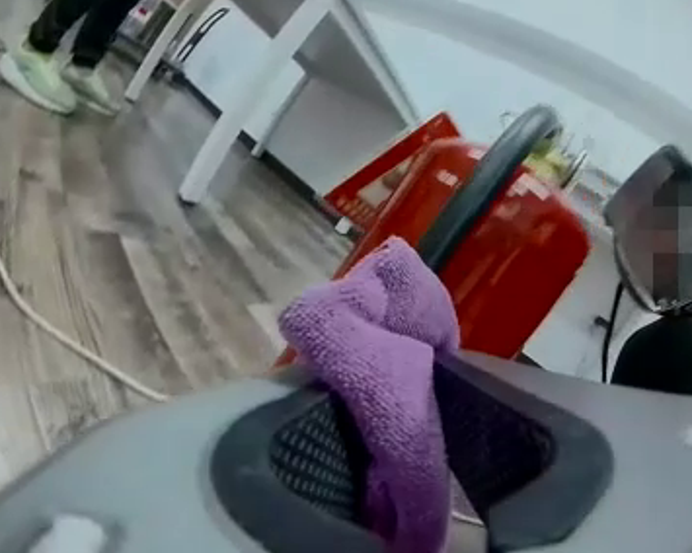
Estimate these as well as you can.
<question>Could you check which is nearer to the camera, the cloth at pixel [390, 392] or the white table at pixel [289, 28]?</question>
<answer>the cloth</answer>
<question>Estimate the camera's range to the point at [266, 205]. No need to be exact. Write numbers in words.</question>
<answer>forty-seven inches</answer>
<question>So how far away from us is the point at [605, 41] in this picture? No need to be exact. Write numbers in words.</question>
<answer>twenty-nine inches</answer>
